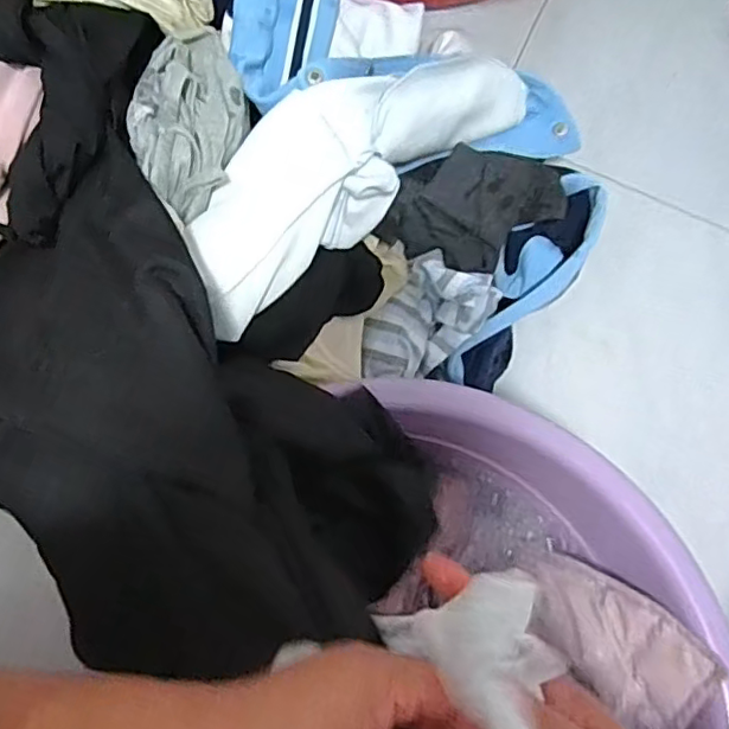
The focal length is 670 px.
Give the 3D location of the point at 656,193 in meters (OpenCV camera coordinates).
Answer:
(0.292, -0.182, 0.748)

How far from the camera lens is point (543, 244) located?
628 millimetres

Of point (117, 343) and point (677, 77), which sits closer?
point (117, 343)

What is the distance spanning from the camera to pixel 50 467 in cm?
41.6

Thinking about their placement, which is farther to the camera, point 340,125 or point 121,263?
point 340,125

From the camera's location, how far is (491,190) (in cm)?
57.8

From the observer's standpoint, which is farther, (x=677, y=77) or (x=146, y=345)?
(x=677, y=77)

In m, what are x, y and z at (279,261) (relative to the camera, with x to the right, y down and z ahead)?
(-0.067, -0.078, 0.490)

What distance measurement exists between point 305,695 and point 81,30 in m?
0.449

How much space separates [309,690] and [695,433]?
568 mm

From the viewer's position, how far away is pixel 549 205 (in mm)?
602

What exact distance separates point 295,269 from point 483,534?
0.251 meters

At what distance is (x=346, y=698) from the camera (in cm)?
26.1

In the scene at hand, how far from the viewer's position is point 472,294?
565mm

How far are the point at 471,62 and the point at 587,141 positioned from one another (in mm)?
235

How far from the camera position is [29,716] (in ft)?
0.767

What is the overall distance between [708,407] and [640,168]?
0.815ft

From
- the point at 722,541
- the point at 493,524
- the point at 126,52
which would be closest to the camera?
the point at 126,52

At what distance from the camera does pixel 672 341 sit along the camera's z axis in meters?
0.732

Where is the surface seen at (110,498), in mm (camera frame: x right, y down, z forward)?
(-158, 82, 398)

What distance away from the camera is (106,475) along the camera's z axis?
1.304 ft

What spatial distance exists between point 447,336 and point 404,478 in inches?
7.79

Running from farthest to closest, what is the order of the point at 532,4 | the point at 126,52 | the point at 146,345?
the point at 532,4 → the point at 126,52 → the point at 146,345
